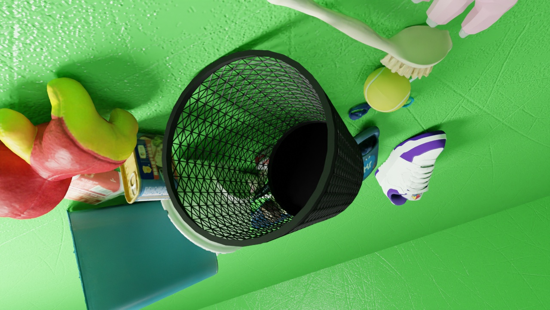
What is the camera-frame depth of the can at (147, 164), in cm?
54.6
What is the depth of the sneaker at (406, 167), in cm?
90.8
